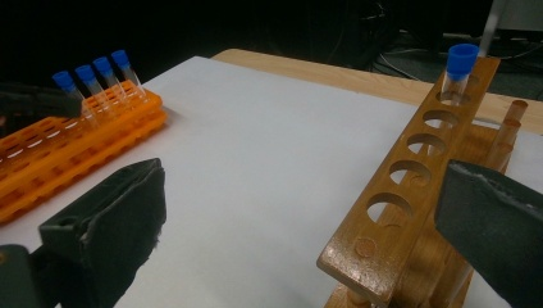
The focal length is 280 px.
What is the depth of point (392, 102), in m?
0.361
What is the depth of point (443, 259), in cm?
18.9
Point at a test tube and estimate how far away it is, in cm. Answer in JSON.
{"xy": [119, 55], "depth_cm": 34.0}
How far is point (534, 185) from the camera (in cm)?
23.5
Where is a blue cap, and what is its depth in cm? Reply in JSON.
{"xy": [462, 53], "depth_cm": 18.1}
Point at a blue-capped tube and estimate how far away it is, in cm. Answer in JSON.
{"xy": [63, 80], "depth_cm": 31.2}
